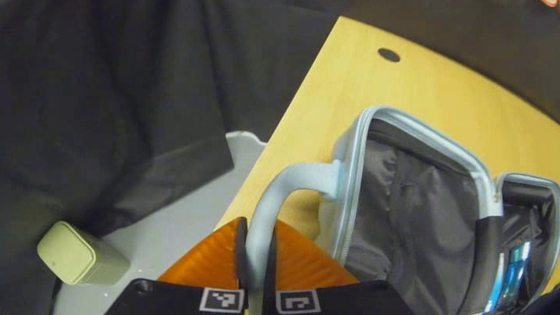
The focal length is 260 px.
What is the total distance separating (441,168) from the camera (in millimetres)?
262

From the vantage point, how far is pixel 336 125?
342 millimetres

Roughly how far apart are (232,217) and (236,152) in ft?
2.54

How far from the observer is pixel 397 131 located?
0.24 metres

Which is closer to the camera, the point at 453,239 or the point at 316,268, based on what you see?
the point at 316,268

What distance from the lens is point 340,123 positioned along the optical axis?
34.3 cm

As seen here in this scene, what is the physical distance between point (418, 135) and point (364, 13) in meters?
0.44

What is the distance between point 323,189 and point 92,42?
0.46 m

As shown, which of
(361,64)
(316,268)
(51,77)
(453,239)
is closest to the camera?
(316,268)

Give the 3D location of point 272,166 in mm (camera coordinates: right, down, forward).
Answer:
(-9, 12, 294)

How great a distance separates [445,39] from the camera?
1.499ft

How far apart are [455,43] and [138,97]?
0.80 m

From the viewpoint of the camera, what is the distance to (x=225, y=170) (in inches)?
37.25

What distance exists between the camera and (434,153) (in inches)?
9.93

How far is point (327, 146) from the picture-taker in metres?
0.32

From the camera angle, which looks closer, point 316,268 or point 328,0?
point 316,268

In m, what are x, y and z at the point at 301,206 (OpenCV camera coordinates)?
(0.023, 0.059, 0.259)

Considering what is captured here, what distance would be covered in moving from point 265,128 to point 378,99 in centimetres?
61.6

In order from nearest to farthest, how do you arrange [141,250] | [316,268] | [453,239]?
[316,268] → [453,239] → [141,250]

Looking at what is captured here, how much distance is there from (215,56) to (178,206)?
2.055 feet

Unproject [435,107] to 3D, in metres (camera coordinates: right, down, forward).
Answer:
(0.290, -0.092, 0.393)

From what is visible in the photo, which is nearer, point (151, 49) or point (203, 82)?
point (151, 49)

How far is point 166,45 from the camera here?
1.585 feet
